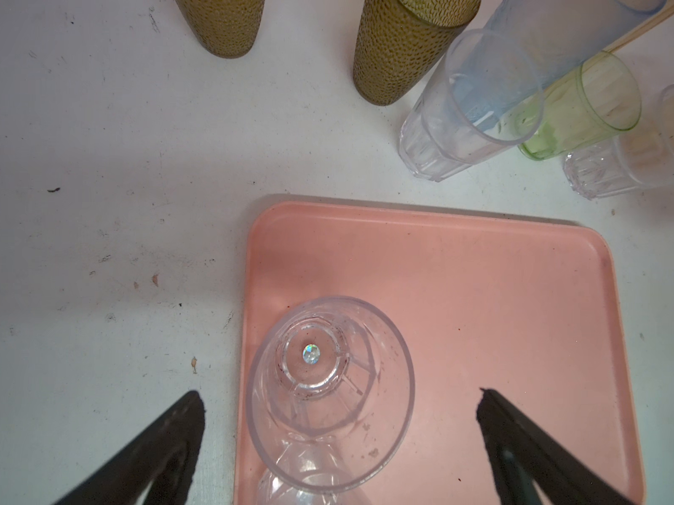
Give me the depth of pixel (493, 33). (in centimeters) Its depth is about 20.2 centimeters.
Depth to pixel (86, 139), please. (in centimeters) Estimated at 20.8 centimeters.
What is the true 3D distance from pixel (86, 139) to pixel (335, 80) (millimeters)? roughly 205 millimeters
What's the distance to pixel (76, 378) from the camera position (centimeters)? 18.8 centimeters.
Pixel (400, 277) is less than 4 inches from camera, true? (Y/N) N
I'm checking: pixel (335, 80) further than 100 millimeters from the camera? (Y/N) Y
